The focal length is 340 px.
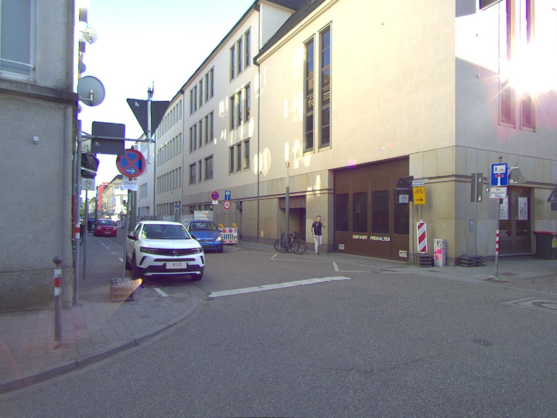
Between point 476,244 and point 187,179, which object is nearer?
point 476,244

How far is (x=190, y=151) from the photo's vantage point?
122ft

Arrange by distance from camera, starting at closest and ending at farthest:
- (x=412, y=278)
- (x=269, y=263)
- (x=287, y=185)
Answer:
1. (x=412, y=278)
2. (x=269, y=263)
3. (x=287, y=185)

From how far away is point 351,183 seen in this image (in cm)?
1690

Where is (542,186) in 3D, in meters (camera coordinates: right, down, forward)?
(11.01, -0.89, 14.84)

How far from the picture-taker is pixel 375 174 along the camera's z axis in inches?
611

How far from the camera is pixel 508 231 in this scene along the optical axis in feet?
45.8

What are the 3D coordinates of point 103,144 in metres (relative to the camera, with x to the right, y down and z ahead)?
(-3.32, -1.18, 6.36)

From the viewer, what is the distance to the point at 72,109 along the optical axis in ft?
21.4

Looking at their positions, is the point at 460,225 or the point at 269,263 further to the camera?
the point at 460,225

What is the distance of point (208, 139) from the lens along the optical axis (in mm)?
32403

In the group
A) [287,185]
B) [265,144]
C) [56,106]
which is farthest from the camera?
[265,144]

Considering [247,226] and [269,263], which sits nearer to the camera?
[269,263]

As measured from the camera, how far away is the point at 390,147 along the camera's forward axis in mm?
14283

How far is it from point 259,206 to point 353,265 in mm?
13149

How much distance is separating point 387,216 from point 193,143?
88.4 feet

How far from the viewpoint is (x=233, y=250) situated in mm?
16483

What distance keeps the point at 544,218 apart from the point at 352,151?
836cm

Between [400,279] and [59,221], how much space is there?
7575 millimetres

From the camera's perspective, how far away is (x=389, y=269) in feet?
34.0

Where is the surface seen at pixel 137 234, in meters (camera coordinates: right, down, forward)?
(-3.74, 0.65, 8.91)

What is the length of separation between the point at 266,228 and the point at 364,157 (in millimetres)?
9365

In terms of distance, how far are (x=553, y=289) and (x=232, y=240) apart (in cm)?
1712
